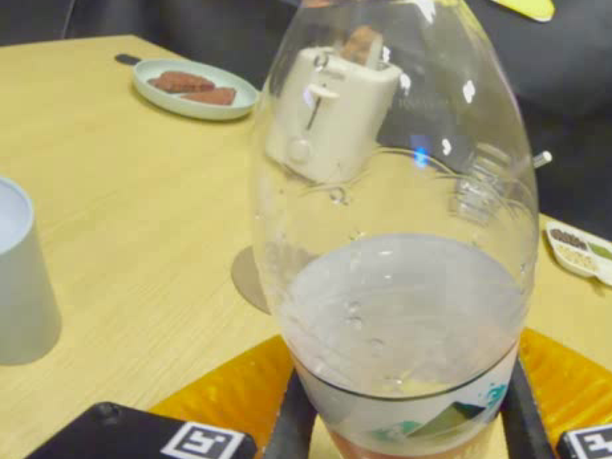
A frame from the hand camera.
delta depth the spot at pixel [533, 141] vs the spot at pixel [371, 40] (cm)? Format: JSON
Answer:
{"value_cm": 63.2}
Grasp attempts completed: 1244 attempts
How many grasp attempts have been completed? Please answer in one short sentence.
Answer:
A total of 1244 grasp attempts have been completed.
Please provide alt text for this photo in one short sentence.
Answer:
A gripper holds a clear bottle above a table with a white toaster, a cup and a plate of food.
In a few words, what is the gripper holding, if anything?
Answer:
A clear bottle containing liquid
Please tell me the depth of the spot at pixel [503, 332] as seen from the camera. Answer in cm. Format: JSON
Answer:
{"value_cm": 8.6}
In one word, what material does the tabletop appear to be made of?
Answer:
Wood
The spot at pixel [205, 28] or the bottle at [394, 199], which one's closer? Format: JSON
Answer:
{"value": "bottle at [394, 199]"}
